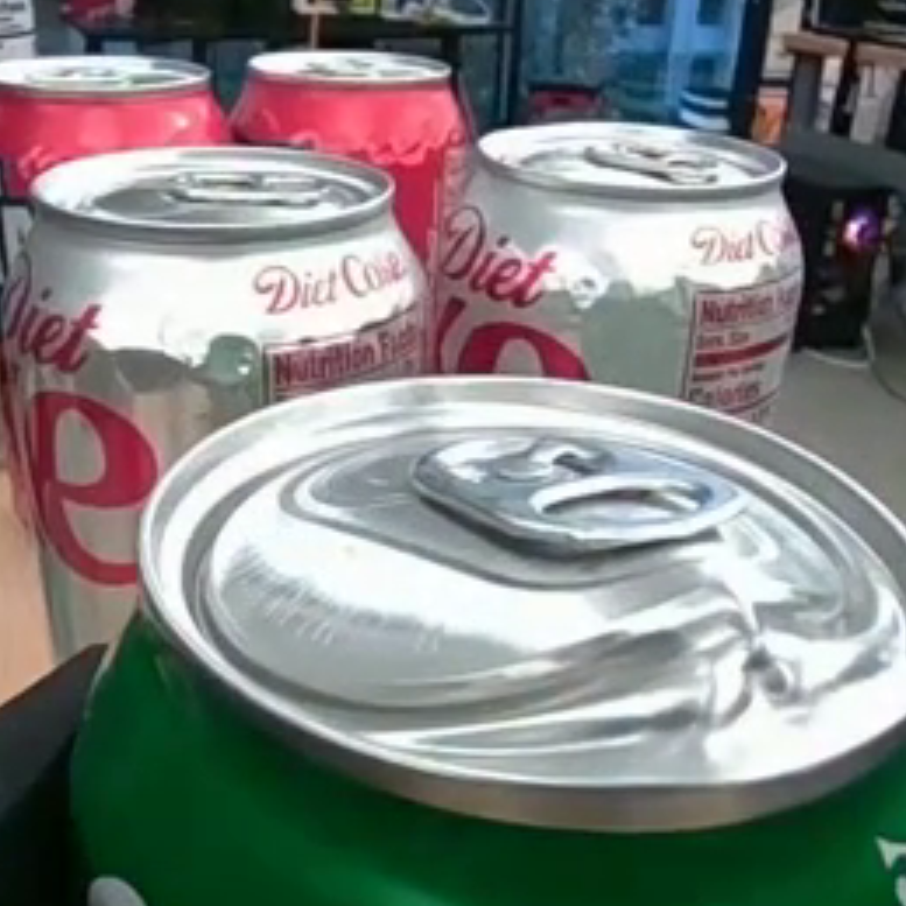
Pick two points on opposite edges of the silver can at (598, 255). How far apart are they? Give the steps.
Actual span ~ 6.1 cm
Endpoints: (447, 231), (799, 289)
Span in pixels = sqrt((799 - 447)**2 + (289 - 231)**2) = 357 px
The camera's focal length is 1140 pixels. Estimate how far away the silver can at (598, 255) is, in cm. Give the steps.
Depth = focal length * actual span / span in pixels = 1140 * 6.1 / 357 = 19.5 cm
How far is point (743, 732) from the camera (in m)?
0.063
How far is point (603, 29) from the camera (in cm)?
482.9
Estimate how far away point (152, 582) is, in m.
0.071
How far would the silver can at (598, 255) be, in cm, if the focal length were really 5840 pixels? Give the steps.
Depth = focal length * actual span / span in pixels = 5840 * 6.1 / 357 = 99.8 cm
